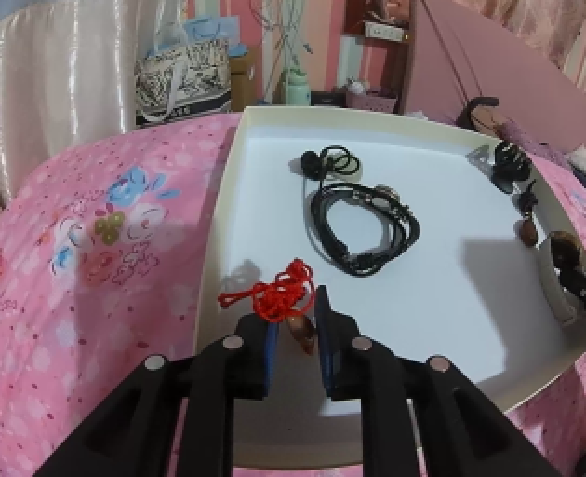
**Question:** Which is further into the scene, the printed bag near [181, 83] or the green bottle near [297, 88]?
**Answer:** the green bottle

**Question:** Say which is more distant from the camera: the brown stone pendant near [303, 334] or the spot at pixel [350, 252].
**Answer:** the spot at pixel [350, 252]

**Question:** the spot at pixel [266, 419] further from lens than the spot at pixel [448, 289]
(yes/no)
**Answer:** no

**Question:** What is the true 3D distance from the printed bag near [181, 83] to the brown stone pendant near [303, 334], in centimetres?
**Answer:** 57.3 cm

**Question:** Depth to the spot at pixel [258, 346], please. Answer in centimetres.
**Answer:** 7.9 cm

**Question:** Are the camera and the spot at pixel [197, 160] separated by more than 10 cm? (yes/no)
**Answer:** yes

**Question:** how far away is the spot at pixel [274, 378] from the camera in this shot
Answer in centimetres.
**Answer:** 11.1 cm

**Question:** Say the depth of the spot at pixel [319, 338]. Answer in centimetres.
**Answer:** 8.8 cm

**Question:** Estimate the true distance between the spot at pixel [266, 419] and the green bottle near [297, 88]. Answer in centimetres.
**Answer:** 94.2 cm

